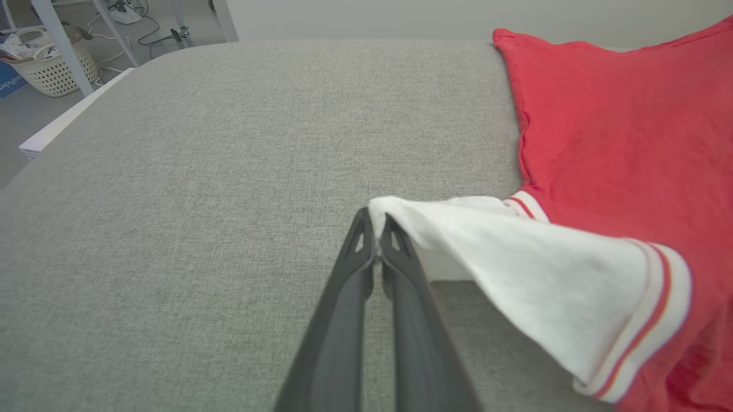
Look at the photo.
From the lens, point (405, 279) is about 72 millimetres away.
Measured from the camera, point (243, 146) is 210 millimetres away.
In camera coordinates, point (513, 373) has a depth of 123 millimetres.
